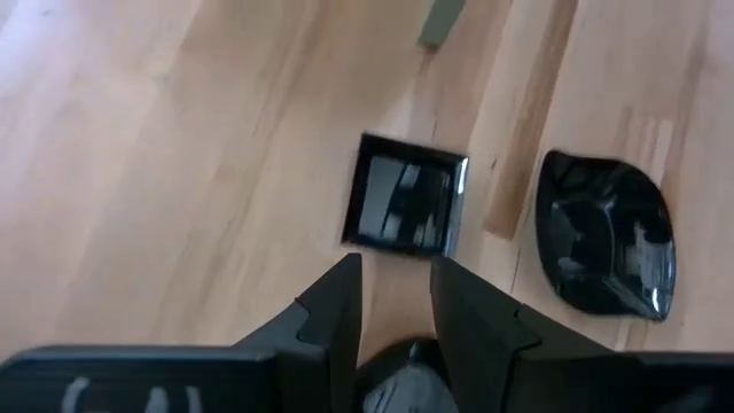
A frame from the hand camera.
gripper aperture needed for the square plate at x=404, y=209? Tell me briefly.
Close to 65 mm.
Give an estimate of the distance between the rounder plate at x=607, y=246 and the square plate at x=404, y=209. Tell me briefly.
Straight line: 123 mm.
